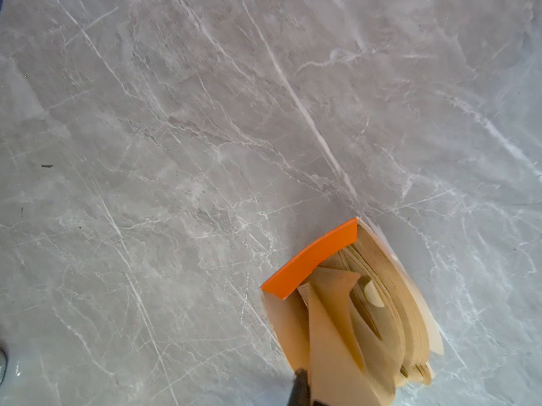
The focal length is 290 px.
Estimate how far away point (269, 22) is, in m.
0.263
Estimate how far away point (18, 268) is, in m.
0.279
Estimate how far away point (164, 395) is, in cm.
25.2
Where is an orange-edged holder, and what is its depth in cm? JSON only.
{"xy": [297, 270], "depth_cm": 13.2}
